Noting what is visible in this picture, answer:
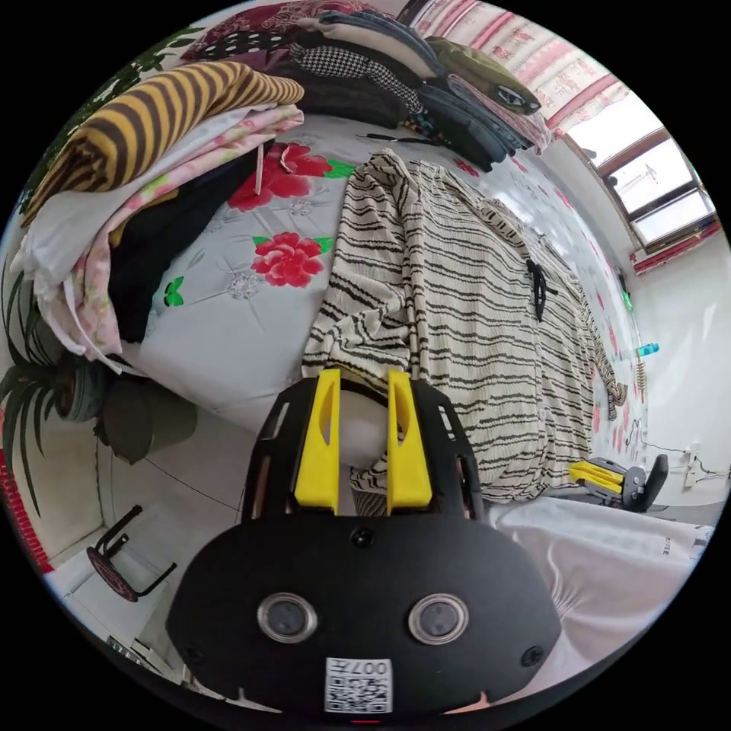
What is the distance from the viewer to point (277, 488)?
0.200 ft

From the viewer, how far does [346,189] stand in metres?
0.251

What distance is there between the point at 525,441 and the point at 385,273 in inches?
11.87

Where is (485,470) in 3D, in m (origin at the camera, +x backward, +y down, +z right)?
(-0.229, 0.125, 0.147)

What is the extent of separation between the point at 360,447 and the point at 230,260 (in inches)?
9.77

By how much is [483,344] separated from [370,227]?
215 millimetres

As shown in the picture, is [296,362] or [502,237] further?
[502,237]

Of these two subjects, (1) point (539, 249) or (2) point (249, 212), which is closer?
(2) point (249, 212)

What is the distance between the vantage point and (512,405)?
0.259 metres

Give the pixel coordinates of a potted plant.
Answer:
(30, 380)

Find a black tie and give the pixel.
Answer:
(537, 285)

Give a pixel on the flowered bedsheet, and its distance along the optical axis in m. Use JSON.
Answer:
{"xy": [228, 304], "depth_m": 0.183}

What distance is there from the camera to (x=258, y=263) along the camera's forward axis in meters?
0.201

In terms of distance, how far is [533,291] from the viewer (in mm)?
322

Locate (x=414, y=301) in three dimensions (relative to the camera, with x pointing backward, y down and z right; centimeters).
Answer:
(-23.7, -8.0, 5.3)

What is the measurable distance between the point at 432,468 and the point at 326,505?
3.8cm

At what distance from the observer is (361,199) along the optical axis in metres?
0.250

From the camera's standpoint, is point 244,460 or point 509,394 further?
point 244,460

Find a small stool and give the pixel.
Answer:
(111, 575)

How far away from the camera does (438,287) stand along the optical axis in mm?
262

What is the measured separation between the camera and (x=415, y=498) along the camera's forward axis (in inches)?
2.39
